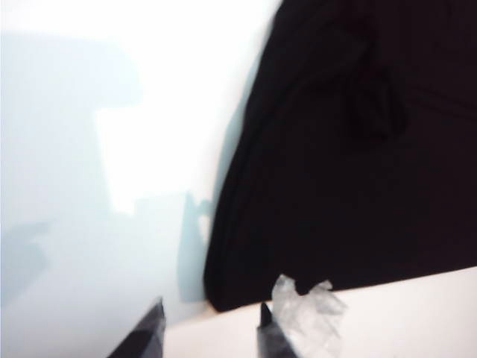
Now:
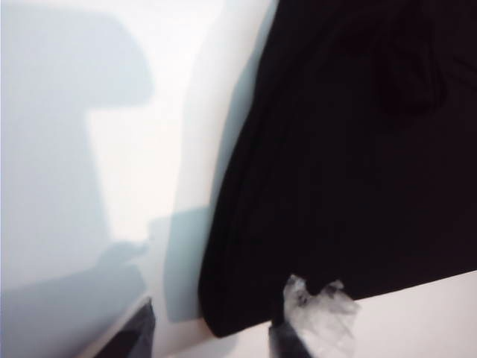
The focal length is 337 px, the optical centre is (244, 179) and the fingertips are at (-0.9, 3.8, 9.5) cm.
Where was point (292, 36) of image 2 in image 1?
[271, 87]
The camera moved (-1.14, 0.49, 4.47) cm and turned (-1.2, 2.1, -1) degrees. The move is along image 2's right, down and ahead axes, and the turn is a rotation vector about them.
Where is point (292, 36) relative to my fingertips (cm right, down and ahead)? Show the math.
In image 1: (271, 87)
Lens distortion: small
Corrected for the turn = (271, 87) rotated by (1.2, -2.1, 1) degrees = (260, 80)
Parallax in y = 80 − 36 = 44 px
Pixels from centre = 80 − 179 = -99 px
Depth = (focal length × move down − pixels from centre × move ahead) ÷ parallax = (337 × 0.49 − (-99) × 4.47) ÷ 44 = (165.13 − (-442.53)) ÷ 44 = 607.66 ÷ 44 = 13.8 cm
Right of the camera = (x − centre x) × depth ÷ focal length = (292 − 244) × 13.8 ÷ 337 = 2.0 cm
Down from the camera = (y − centre y) × depth ÷ focal length = (36 − 179) × 13.8 ÷ 337 = -5.9 cm
From the fingertips = (right, down, depth) − fingertips = (2.0, -5.9, 13.8) − (-0.9, 3.8, 9.5) = (2.9, -9.7, 4.3) cm
Between the fingers? no
